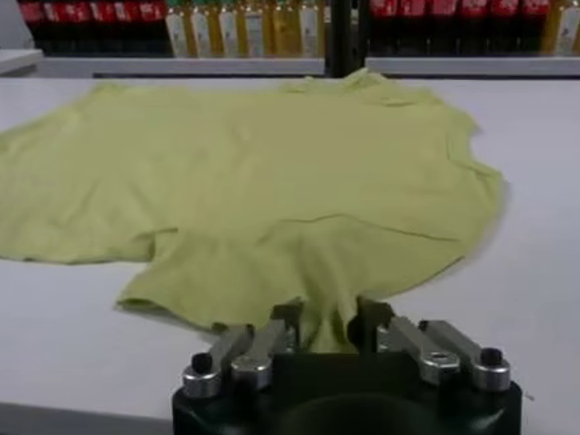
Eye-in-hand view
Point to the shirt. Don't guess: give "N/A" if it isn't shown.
[238, 170]
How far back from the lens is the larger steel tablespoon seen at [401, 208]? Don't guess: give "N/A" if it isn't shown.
N/A
